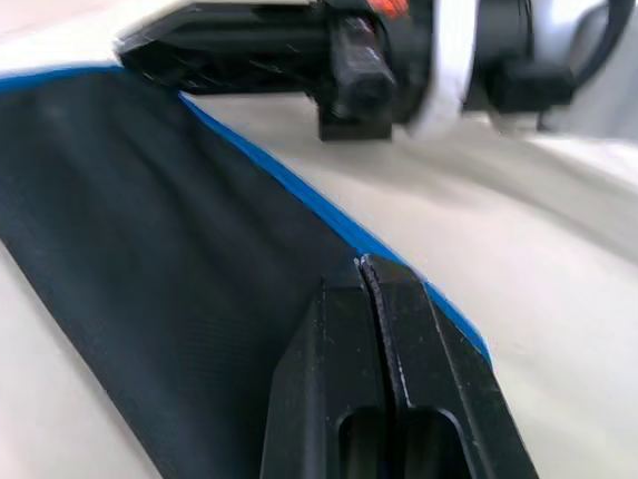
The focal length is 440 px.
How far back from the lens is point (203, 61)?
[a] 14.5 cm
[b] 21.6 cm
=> [a]
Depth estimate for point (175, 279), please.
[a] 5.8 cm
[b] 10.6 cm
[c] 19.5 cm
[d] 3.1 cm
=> [b]
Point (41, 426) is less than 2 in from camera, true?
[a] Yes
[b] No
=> [b]
